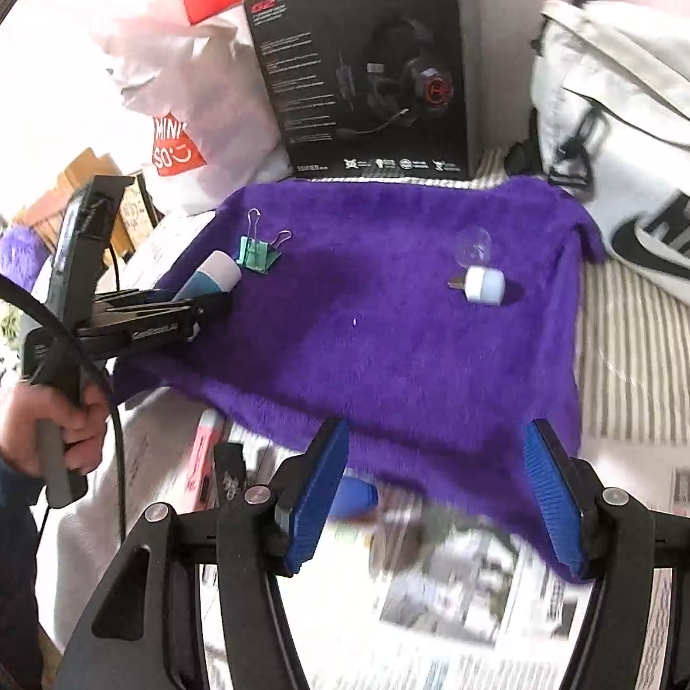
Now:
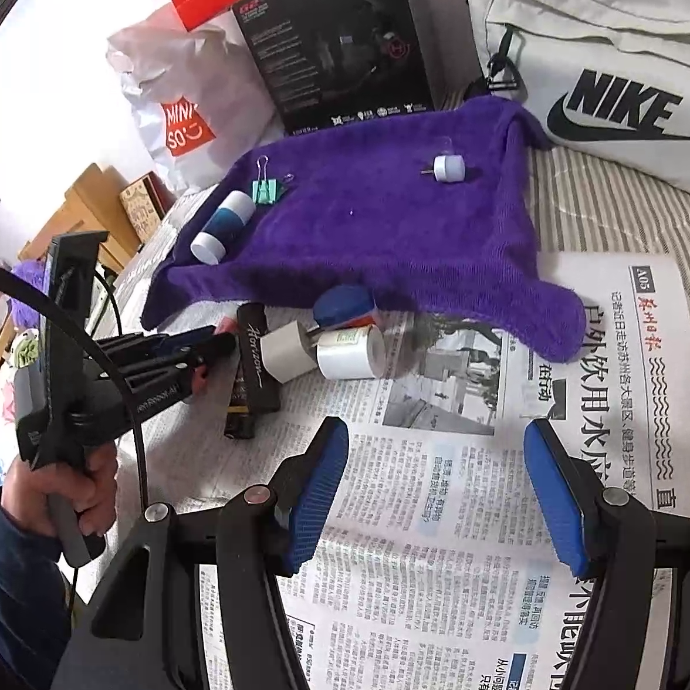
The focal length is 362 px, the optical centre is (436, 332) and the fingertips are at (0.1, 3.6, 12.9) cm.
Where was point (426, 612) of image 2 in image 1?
out of view
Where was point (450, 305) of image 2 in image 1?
[466, 498]
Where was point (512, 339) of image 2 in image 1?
[530, 552]
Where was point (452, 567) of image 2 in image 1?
out of view
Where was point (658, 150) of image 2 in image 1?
out of view
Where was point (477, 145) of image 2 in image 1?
[521, 248]
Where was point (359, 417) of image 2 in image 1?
[354, 606]
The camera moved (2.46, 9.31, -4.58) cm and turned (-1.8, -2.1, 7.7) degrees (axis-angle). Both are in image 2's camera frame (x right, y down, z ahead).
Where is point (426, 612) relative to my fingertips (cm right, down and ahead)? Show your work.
In image 1: out of view, so can't triangulate
Depth ≈ 12.8 cm
Right of the camera ≈ -0.5 cm
Down from the camera ≈ 12.7 cm
Offset = (right, down, depth) − fingertips = (-0.5, 12.7, 12.8) − (0.1, 3.6, 12.9) = (-0.6, 9.1, -0.1) cm
Is that point where the fingertips would close? no
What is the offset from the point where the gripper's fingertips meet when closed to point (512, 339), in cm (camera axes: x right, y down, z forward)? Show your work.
In image 1: (530, 552)
Lens distortion: too large to triangulate
Depth ≈ 20.0 cm
Right of the camera = (x − centre x) × depth ÷ focal length = (512 − 436) × 20.0 ÷ 362 = 4.2 cm
Down from the camera = (y − centre y) × depth ÷ focal length = (339 − 332) × 20.0 ÷ 362 = 0.4 cm
Offset = (right, down, depth) − fingertips = (4.2, 0.4, 20.0) − (0.1, 3.6, 12.9) = (4.1, -3.2, 7.1) cm
Is that point where the fingertips would close? no
